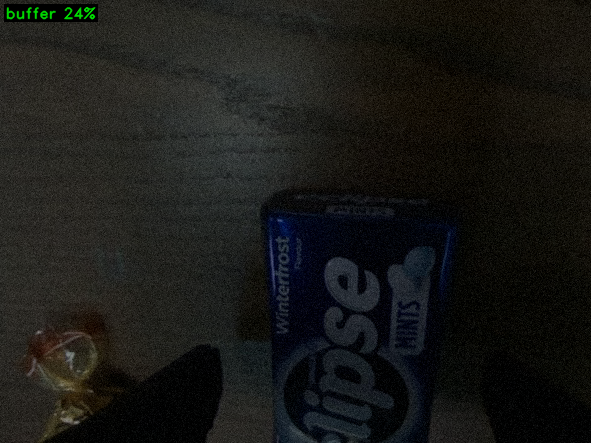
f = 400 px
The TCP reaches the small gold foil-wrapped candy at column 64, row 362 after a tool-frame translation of 0.08 m left, 0.01 m down and 0.00 m back.
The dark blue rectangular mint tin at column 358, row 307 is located 0.03 m from the end effector's fingertips.
